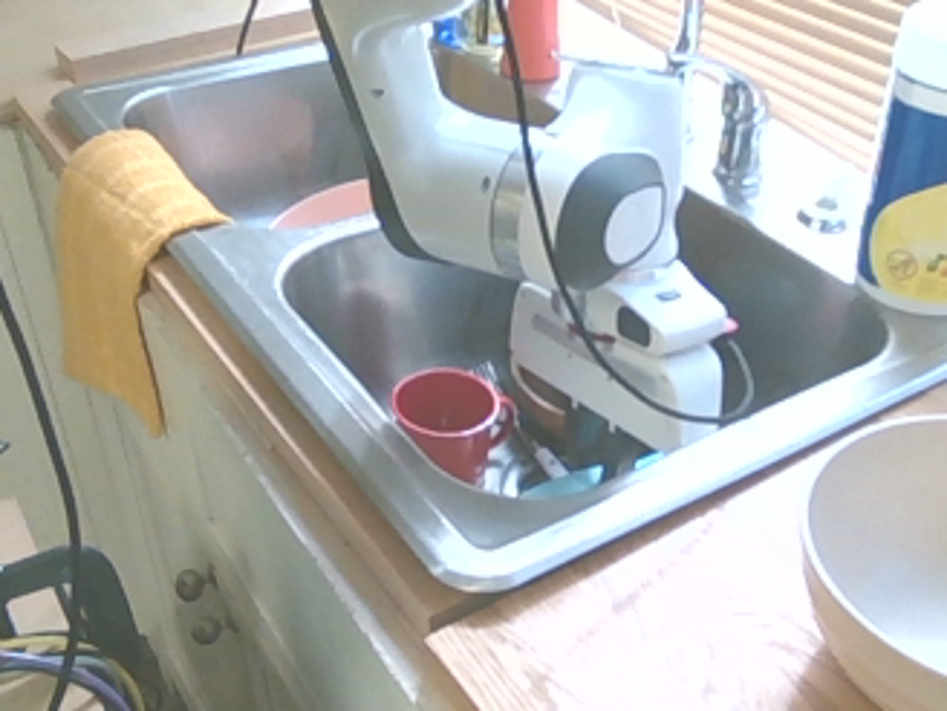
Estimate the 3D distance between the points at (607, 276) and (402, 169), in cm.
14.3
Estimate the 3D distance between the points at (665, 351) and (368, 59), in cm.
26.8
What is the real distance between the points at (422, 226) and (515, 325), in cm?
20.1
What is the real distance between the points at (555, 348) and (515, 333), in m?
0.052
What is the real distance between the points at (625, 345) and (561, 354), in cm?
9.1
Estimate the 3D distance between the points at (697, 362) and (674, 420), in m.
0.042
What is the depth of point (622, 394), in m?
0.808
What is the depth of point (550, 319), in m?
0.862
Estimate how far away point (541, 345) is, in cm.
87.6
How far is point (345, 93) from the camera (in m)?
0.659
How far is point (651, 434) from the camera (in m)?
0.793
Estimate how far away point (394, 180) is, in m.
0.706
